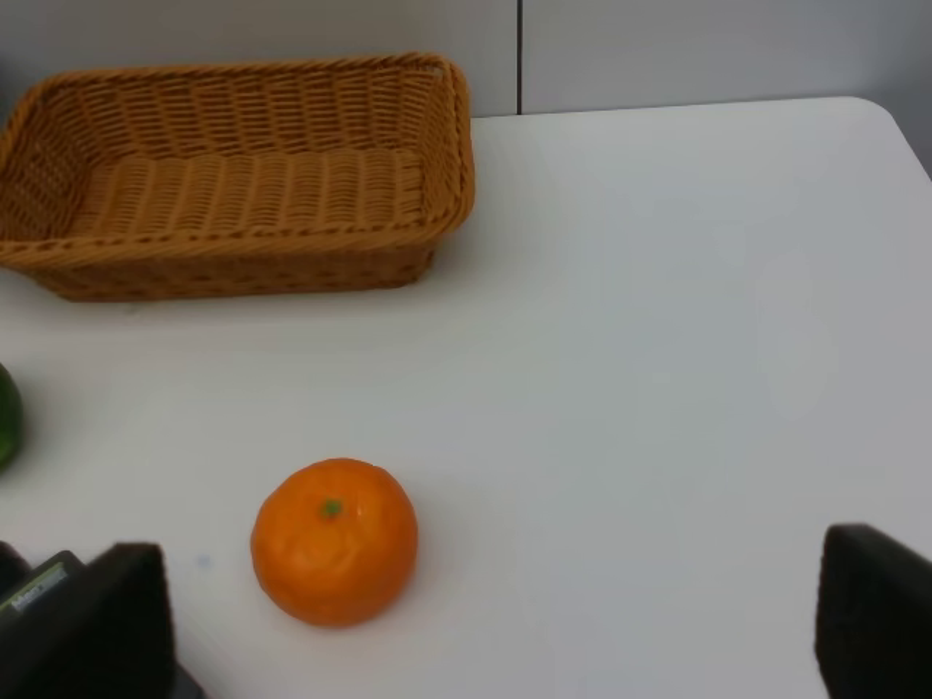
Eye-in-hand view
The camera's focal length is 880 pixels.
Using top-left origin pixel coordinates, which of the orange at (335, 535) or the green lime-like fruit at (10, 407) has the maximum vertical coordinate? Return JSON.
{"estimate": "the orange"}
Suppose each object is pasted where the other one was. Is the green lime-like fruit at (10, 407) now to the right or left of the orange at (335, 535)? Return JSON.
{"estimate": "right"}
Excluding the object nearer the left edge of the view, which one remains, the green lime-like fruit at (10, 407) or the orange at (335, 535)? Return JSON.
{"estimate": "the orange"}
